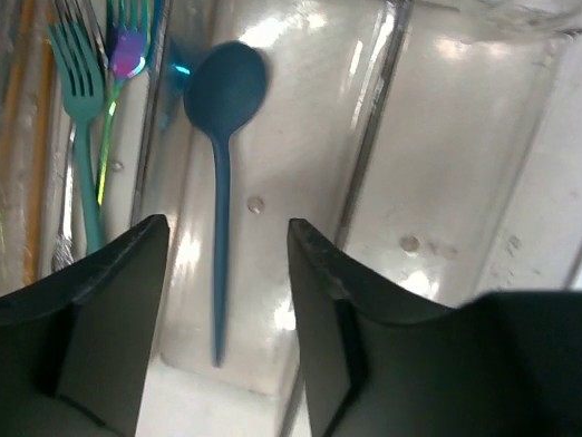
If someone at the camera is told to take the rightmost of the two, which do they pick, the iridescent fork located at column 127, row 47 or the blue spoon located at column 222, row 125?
the blue spoon
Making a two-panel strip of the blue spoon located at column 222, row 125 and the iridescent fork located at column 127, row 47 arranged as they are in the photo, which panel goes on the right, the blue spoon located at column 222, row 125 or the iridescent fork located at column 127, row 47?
the blue spoon
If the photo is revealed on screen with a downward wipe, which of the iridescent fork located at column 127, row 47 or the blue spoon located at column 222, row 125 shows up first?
the iridescent fork
